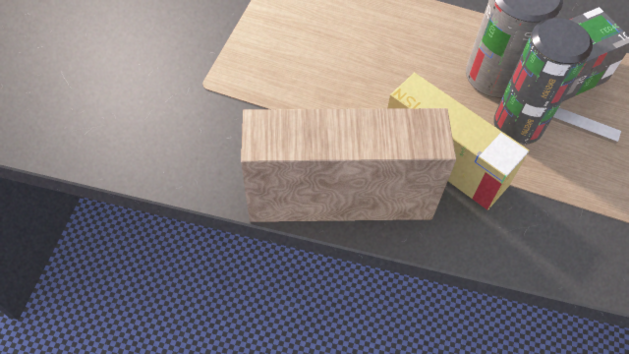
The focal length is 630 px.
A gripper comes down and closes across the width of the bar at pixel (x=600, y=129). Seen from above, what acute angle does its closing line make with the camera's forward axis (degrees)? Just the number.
26
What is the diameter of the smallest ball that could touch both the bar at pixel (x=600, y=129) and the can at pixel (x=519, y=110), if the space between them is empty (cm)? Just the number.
0.7
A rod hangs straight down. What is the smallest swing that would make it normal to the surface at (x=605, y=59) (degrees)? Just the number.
89
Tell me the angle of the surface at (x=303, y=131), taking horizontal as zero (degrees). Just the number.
0
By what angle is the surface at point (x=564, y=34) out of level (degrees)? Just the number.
0
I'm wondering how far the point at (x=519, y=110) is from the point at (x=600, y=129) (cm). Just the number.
11.3
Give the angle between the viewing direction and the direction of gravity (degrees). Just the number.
31
